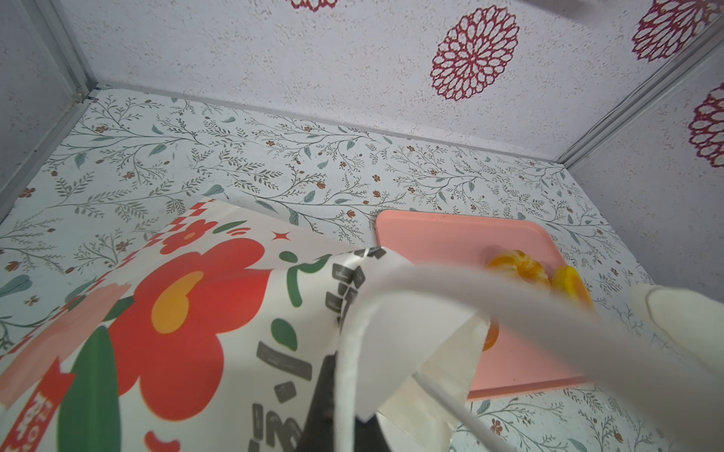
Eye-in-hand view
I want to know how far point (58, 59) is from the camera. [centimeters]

The camera is 42.5 centimeters from point (58, 59).

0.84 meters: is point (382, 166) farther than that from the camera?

no

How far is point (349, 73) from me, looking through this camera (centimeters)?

52.8 centimeters.

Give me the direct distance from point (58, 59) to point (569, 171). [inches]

The distance is about 47.8 inches.

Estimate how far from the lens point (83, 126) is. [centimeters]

The depth is 40.1 centimeters.

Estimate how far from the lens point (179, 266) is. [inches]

Roughly 7.3 inches from the viewpoint.

